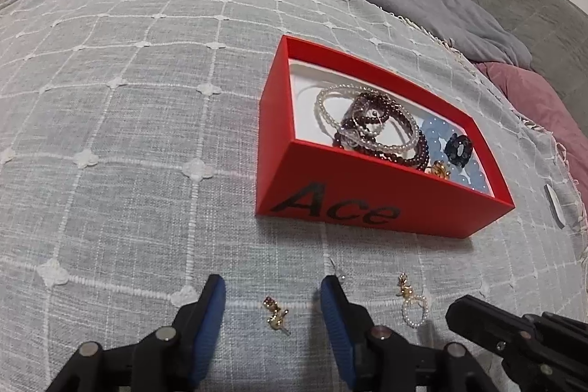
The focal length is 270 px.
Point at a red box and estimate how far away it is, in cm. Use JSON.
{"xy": [369, 208], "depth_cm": 13.3}
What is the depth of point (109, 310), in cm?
9.9
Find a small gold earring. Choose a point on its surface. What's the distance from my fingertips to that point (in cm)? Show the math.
Where the fingertips would meet: at (270, 286), depth: about 13.1 cm
Small gold earring: at (274, 316), depth: about 12.0 cm
Forward = object depth - fingertip depth = 12.0 - 13.1 = -1.1 cm
Right of the fingertips: about 0.2 cm
Down from the fingertips: about 1.2 cm
Distance = sqrt(forward^2 + right^2 + down^2) = sqrt((-1.1)^2 + 0.2^2 + 1.2^2) = 1.6 cm
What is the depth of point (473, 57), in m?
0.533
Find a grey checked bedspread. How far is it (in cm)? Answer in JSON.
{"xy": [88, 139], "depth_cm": 13.2}
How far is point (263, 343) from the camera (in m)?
0.113
